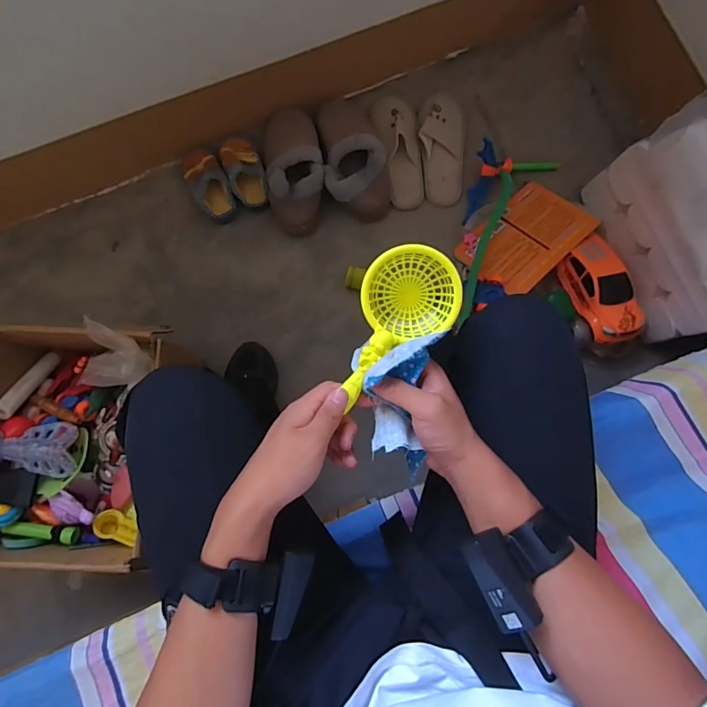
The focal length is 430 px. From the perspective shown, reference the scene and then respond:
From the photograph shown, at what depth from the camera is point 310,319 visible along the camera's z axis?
956mm

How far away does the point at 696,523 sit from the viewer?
0.543 m

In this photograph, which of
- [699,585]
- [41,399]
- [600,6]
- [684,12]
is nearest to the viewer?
[699,585]

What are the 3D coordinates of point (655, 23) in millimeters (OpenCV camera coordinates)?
(638, -698, 931)

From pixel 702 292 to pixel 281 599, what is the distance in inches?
33.60

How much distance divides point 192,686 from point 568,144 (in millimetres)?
1155

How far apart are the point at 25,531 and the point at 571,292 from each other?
41.51 inches

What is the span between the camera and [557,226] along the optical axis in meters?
0.916

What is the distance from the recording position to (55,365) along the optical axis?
2.505 ft

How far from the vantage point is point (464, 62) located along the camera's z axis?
1.014m

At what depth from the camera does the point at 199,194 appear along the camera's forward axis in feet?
2.975

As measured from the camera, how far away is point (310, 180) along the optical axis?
884mm

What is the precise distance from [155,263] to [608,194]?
0.949 meters

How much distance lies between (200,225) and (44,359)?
399 mm

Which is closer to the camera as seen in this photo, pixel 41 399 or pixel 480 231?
pixel 41 399

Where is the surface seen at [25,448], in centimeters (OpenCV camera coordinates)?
(-50.5, 14.6, 65.8)

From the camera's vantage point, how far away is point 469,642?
368 mm

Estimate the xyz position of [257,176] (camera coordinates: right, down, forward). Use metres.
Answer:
(-0.203, -0.372, 0.911)

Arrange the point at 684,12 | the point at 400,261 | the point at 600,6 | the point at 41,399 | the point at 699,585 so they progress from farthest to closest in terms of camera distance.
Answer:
the point at 600,6, the point at 684,12, the point at 41,399, the point at 699,585, the point at 400,261

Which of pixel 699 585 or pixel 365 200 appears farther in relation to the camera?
pixel 365 200

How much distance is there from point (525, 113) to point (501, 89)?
3.08 inches

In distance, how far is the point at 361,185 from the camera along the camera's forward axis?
917mm

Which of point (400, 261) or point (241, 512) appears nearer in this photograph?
point (241, 512)
